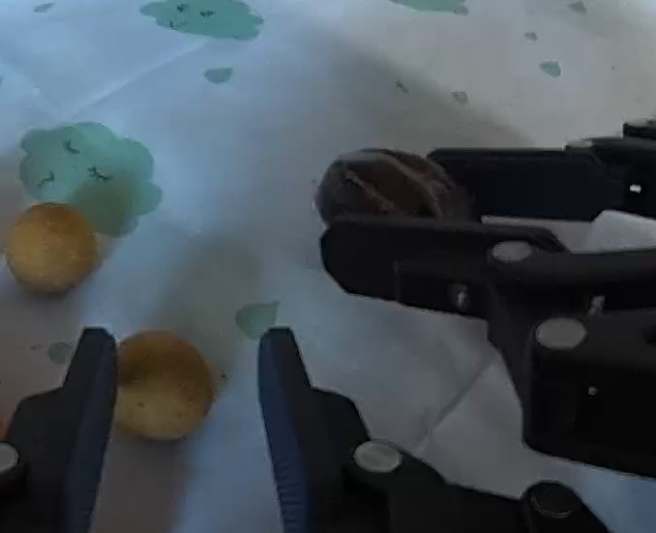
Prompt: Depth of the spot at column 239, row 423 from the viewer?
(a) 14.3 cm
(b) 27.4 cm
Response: a

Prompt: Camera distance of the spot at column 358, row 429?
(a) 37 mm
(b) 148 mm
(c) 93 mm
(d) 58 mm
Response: c

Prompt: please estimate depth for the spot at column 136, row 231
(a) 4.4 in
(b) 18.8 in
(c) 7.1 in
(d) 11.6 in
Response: c

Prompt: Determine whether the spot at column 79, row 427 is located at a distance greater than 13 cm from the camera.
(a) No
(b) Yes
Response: a

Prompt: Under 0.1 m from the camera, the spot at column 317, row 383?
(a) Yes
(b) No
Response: b

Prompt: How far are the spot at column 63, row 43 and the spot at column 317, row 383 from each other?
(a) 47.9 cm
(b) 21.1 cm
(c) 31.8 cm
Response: b

